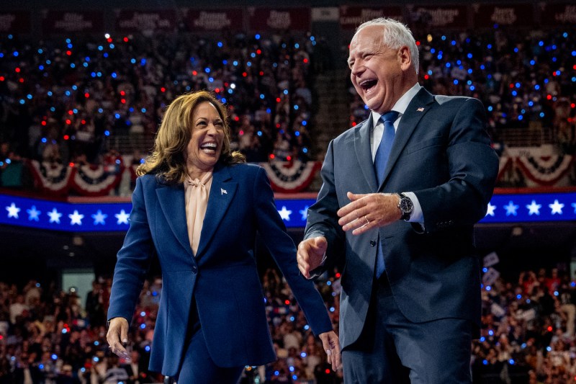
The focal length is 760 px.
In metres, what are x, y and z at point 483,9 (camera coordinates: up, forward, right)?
(4.79, 20.09, 5.14)

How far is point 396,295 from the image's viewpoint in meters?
2.31

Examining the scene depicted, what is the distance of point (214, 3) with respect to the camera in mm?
20031

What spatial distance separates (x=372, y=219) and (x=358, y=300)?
16.1 inches

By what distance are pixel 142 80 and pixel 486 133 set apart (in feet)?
45.9

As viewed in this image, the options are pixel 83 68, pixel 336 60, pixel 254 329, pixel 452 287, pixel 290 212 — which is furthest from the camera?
pixel 336 60

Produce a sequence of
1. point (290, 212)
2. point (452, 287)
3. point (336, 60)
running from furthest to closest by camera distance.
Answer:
1. point (336, 60)
2. point (290, 212)
3. point (452, 287)

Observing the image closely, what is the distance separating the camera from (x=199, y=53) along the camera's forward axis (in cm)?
1688

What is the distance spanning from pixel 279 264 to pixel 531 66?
579 inches

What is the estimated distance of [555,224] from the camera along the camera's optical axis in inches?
554

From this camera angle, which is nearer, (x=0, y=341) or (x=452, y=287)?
(x=452, y=287)

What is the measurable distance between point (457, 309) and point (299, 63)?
1486 cm

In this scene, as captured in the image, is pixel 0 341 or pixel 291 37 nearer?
pixel 0 341

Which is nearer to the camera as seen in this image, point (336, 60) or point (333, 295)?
point (333, 295)

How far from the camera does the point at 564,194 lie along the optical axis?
1345 centimetres

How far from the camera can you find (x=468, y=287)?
2262 millimetres

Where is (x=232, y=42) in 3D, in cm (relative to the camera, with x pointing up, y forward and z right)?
(337, 1727, -126)

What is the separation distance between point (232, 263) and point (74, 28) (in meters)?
18.2

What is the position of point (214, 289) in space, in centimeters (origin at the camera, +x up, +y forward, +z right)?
(-37, 289, -28)

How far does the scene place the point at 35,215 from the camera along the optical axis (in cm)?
1263

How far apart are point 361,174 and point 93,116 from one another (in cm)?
1283

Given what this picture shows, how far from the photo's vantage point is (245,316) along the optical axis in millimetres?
2914

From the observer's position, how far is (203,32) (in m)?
19.6
